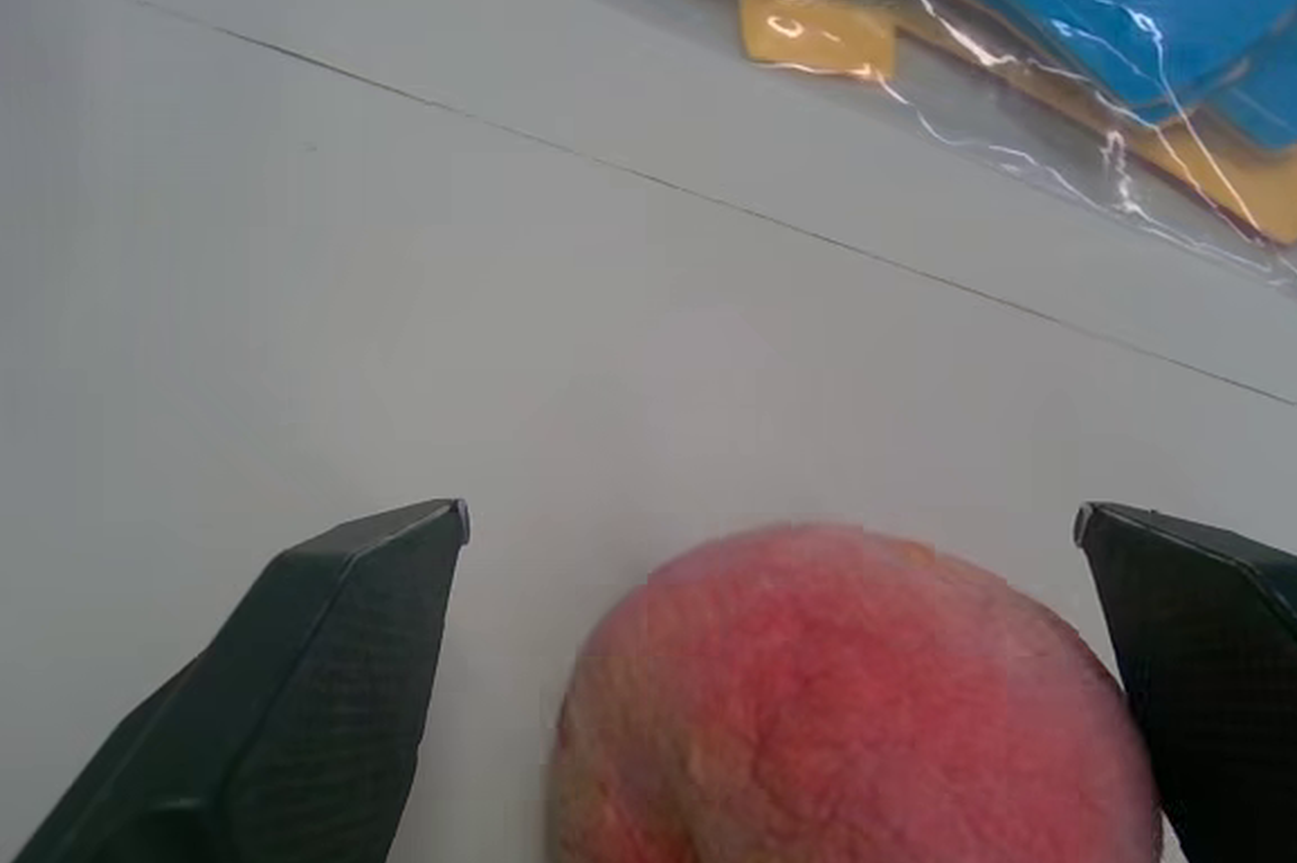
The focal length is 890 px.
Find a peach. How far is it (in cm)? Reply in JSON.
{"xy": [850, 785], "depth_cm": 6.6}
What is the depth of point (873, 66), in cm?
19.8
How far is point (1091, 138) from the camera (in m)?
0.201
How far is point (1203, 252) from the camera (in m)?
0.197
